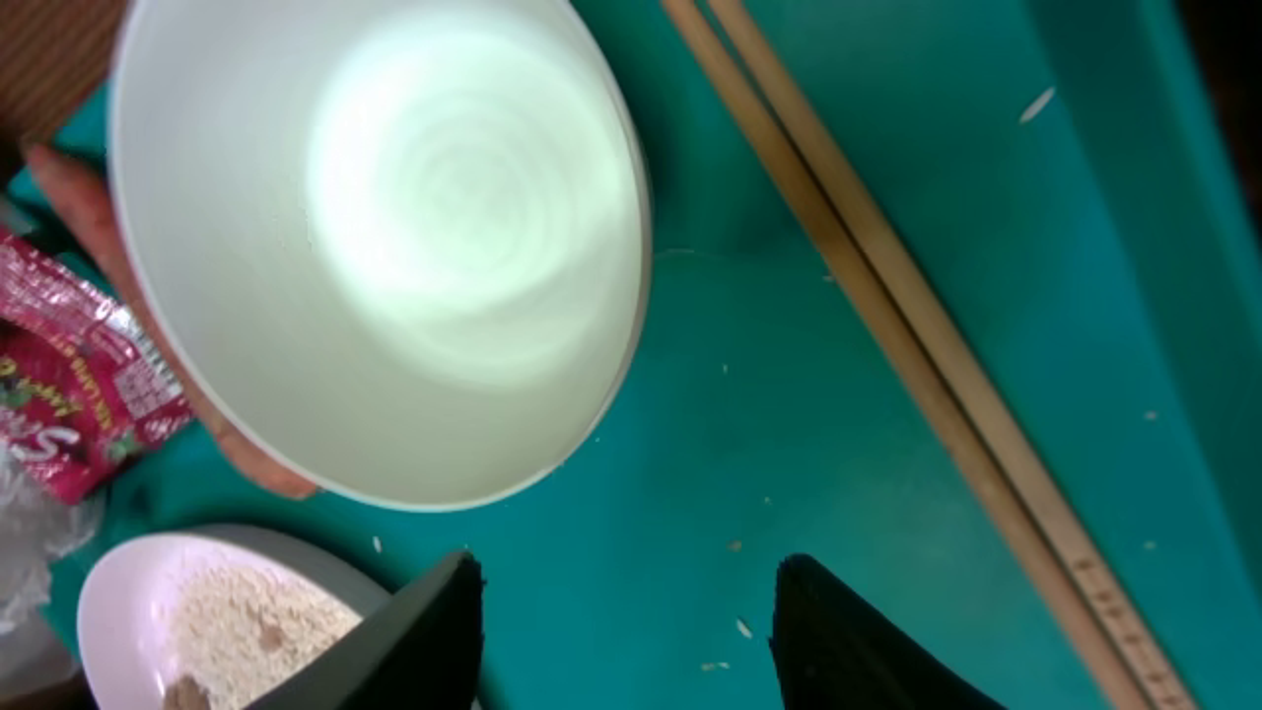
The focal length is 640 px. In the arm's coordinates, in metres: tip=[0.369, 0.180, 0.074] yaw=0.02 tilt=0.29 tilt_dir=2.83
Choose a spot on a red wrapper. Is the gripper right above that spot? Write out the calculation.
Red wrapper: pixel (93, 405)
Where the gripper would land: (709, 391)
Error right in the image: about -0.204 m
Error up in the image: about -0.024 m
Image right, in the arm's axes = (cos(yaw), sin(yaw)) = (cos(0.02), sin(0.02)) = (1.000, 0.020)
Image up, in the arm's axes = (-sin(yaw), cos(yaw)) = (-0.020, 1.000)
Move = error right * image right + error up * image up = -0.204 * (1.000, 0.020) + (-0.024) * (-0.020, 1.000) = (-0.204, -0.028) m
New position = tip + move = (0.369, 0.180) + (-0.204, -0.028) = (0.165, 0.152) m
Length of the move = sqrt((-0.204)^2 + (-0.028)^2) = 0.206 m
Lined up (within 0.02 m)? 0.206 >= 0.02, so no
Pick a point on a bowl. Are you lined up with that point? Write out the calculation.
Bowl: pixel (379, 178)
Where the gripper would land: (709, 391)
Error right in the image: about -0.084 m
Error up in the image: about 0.053 m
Image right, in the arm's axes = (cos(yaw), sin(yaw)) = (cos(0.02), sin(0.02)) = (1.000, 0.020)
Image up, in the arm's axes = (-sin(yaw), cos(yaw)) = (-0.020, 1.000)
Move = error right * image right + error up * image up = -0.084 * (1.000, 0.020) + 0.053 * (-0.020, 1.000) = (-0.085, 0.051) m
New position = tip + move = (0.369, 0.180) + (-0.085, 0.051) = (0.284, 0.231) m
Length of the move = sqrt((-0.085)^2 + 0.051^2) = 0.099 m
Lined up (within 0.02 m)? 0.099 >= 0.02, so no
